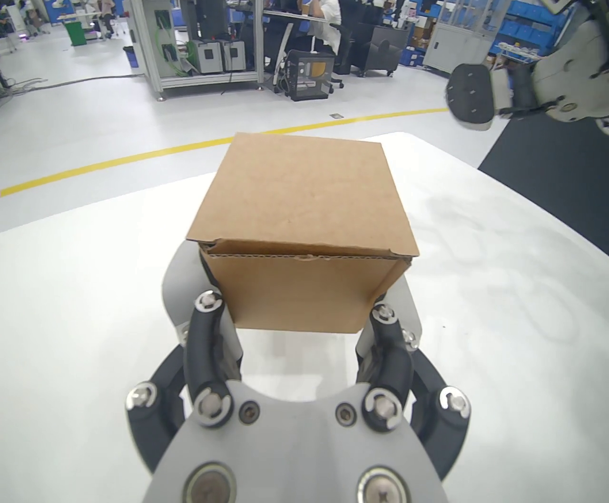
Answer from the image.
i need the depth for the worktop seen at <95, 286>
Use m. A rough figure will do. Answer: Around 0.21 meters
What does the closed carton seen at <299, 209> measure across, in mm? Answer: Around 81 millimeters
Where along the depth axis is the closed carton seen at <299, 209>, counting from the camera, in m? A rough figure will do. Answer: Around 0.09 meters
